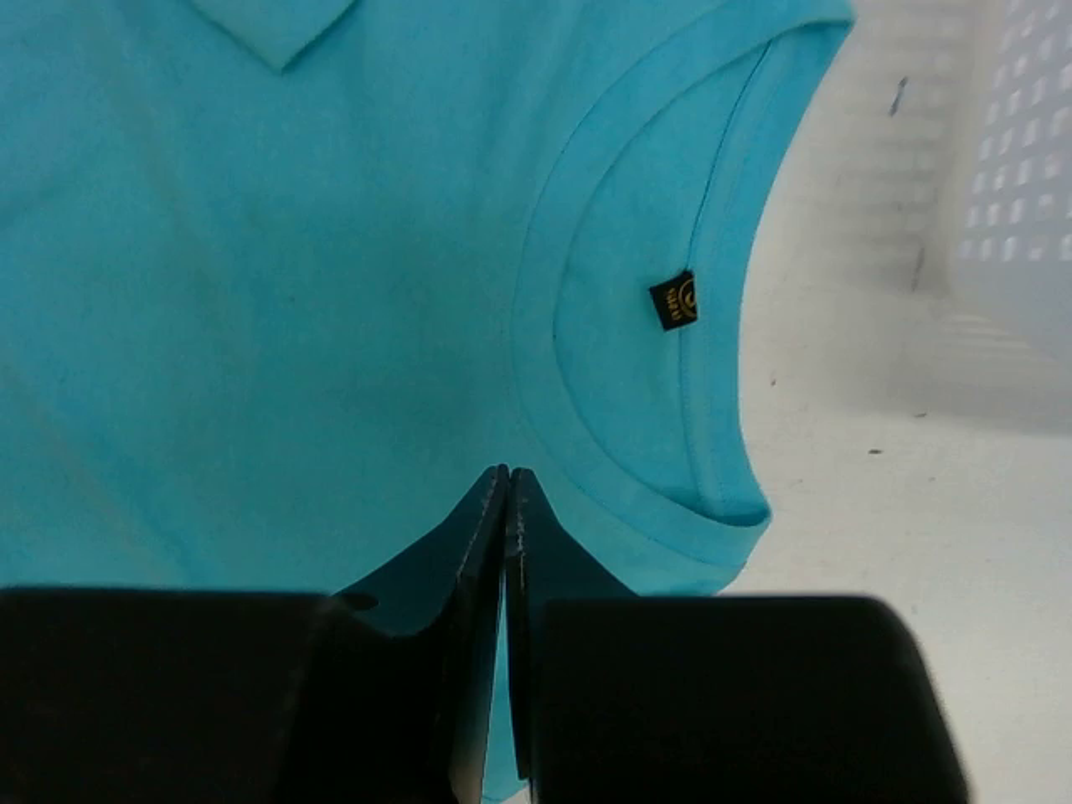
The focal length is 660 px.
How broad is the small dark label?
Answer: 1.4 cm
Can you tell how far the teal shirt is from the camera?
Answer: 21.5 cm
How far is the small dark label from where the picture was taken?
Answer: 22.1 cm
